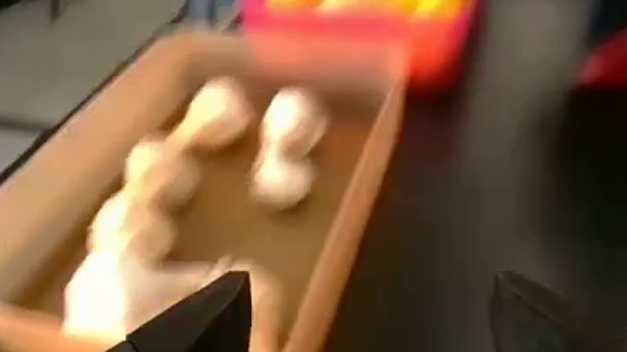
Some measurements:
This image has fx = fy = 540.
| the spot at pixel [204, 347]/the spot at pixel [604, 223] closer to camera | The spot at pixel [204, 347] |
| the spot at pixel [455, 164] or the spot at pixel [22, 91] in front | The spot at pixel [455, 164] |
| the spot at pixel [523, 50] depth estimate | 0.460 m |
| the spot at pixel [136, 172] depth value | 0.329 m |
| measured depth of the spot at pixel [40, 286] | 0.311 m |
